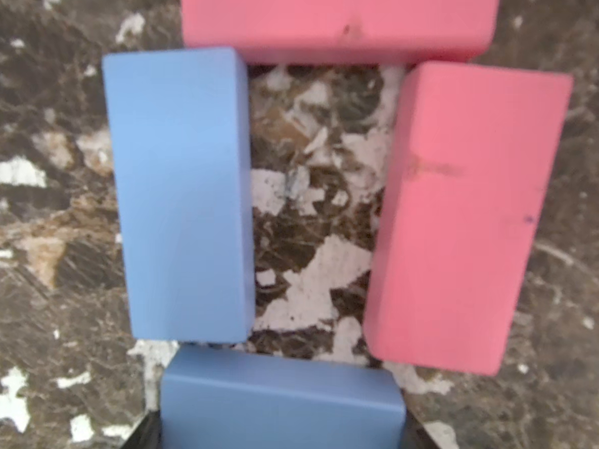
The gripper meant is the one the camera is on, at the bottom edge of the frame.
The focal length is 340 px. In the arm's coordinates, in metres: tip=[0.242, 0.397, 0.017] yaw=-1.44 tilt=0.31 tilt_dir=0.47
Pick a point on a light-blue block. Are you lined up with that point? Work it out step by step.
Light-blue block: at (282, 431)
Where the gripper would land: (277, 429)
Offset right in the image ≈ 0.002 m
Offset up in the image ≈ 0.007 m
Image right, in the arm's axes = (cos(yaw), sin(yaw)) = (cos(-1.44), sin(-1.44)) = (0.130, -0.991)
Image up, in the arm's axes = (-sin(yaw), cos(yaw)) = (0.991, 0.130)
Move = offset right × image right + offset up × image up = 0.002 × (0.130, -0.991) + 0.007 × (0.991, 0.130) = (0.007, -0.001) m
New position = tip + move = (0.242, 0.397) + (0.007, -0.001) = (0.249, 0.396) m
Distance to move = √(0.007² + (-0.001)²) = 0.007 m
Lined up (within 0.02 m)? 0.007 < 0.02, so yes
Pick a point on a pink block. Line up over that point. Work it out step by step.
Pink block: at (465, 216)
Where the gripper would land: (277, 429)
Offset right in the image ≈ 0.040 m
Offset up in the image ≈ 0.058 m
Image right, in the arm's axes = (cos(yaw), sin(yaw)) = (cos(-1.44), sin(-1.44)) = (0.130, -0.991)
Image up, in the arm's axes = (-sin(yaw), cos(yaw)) = (0.991, 0.130)
Move = offset right × image right + offset up × image up = 0.040 × (0.130, -0.991) + 0.058 × (0.991, 0.130) = (0.063, -0.032) m
New position = tip + move = (0.242, 0.397) + (0.063, -0.032) = (0.305, 0.365) m
Distance to move = √(0.063² + (-0.032)²) = 0.071 m
Lined up before the move (within 0.02 m)? 0.071 ≥ 0.02, so no
